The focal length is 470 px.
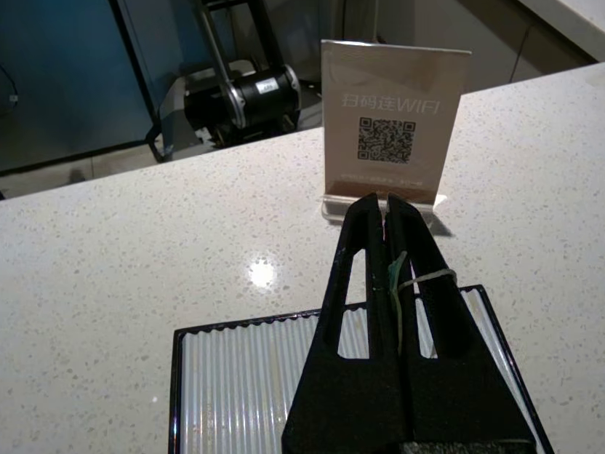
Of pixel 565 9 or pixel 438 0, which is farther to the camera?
pixel 438 0

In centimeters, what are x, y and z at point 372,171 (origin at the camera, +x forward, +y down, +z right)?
(40.5, -4.7, 6.1)

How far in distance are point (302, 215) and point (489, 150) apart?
0.683ft

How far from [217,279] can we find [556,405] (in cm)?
27.0

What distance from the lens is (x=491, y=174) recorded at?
1.489ft

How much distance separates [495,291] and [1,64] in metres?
1.662

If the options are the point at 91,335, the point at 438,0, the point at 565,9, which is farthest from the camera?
the point at 438,0

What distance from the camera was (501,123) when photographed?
502 millimetres

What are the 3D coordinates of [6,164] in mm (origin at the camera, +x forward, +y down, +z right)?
(1784, -221, -1050)

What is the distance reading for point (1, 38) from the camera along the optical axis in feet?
4.828

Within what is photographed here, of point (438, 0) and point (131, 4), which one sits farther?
point (131, 4)

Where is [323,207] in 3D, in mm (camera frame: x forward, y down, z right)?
(436, -17, 20)

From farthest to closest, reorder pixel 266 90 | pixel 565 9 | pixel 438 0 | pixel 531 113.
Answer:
1. pixel 266 90
2. pixel 438 0
3. pixel 565 9
4. pixel 531 113

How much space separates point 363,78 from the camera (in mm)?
340

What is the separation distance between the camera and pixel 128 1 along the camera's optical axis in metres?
1.549

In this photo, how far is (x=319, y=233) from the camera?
419 millimetres

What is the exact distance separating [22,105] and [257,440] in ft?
5.845

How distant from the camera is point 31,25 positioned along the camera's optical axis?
1.471 metres

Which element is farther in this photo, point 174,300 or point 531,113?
point 531,113

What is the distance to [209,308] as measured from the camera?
1.236 feet

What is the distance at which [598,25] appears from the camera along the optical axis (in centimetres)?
63.2

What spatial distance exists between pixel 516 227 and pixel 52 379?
15.28 inches

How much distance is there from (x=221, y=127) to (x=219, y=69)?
0.298 meters
